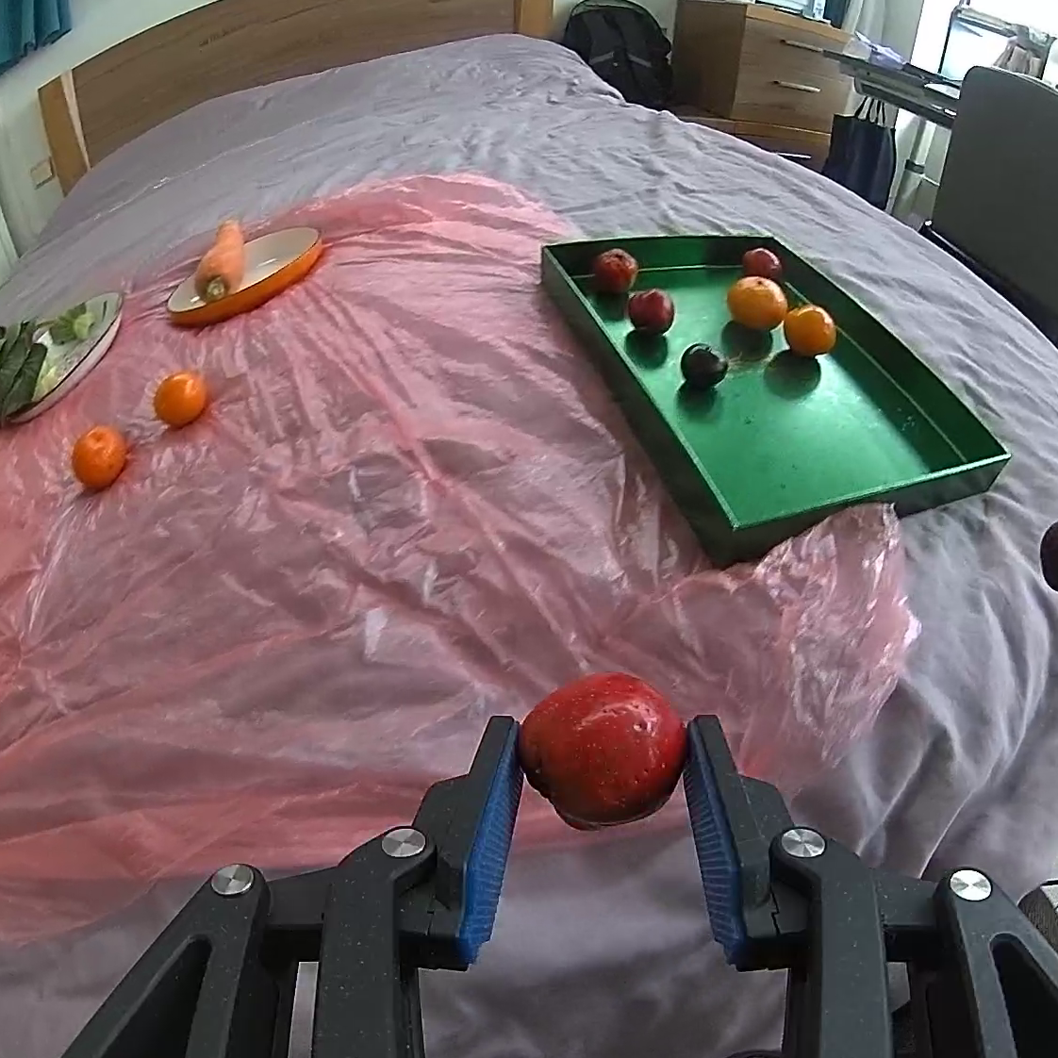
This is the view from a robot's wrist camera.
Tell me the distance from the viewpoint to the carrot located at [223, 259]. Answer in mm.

about 389 mm

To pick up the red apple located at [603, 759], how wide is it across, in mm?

about 30 mm

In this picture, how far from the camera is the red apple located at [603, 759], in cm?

about 10.1 cm

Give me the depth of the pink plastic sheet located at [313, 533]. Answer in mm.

about 264 mm

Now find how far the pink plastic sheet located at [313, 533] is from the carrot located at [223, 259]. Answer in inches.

about 14.3 in

